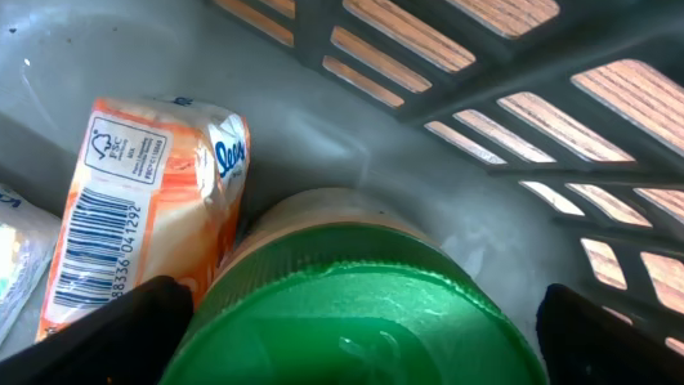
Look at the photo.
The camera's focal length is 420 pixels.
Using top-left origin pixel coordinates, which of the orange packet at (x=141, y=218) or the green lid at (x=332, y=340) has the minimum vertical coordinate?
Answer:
the orange packet
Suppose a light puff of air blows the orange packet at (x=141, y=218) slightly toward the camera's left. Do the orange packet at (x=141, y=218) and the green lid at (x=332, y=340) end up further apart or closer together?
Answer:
further apart
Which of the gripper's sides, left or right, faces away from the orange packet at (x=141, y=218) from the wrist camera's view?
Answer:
right
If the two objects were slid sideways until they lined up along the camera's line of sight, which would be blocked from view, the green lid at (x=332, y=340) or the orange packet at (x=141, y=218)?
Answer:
the orange packet
